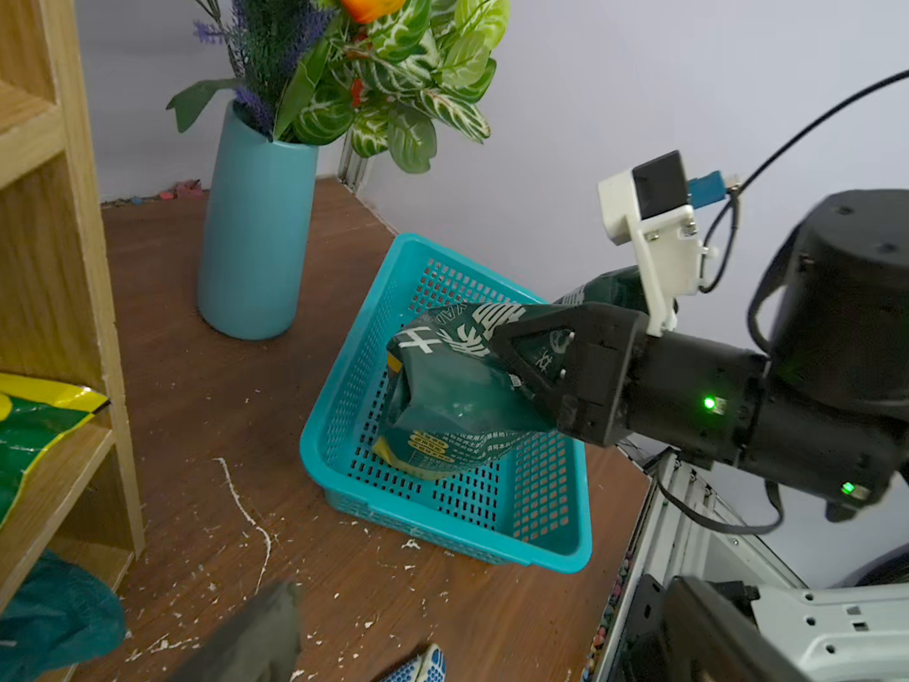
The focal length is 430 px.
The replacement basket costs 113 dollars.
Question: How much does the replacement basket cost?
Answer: The replacement basket costs 113 dollars.

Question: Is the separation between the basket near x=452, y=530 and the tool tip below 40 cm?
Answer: Yes

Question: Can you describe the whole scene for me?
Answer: A black robot arm holds a dark green bag over a turquoise plastic basket on a worn brown wooden surface. A blue vase with leaves and flowers stands behind it, and a wooden shelf with more packages is on the left. The wall behind is a plain pale colour.

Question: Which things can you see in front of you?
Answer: I can see a robot arm, a green bag, a turquoise basket, a blue vase with flowers and leaves, and a wooden shelf holding packages.

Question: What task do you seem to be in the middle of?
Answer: A robot arm seems to be putting a green bag into the basket or lifting it out.

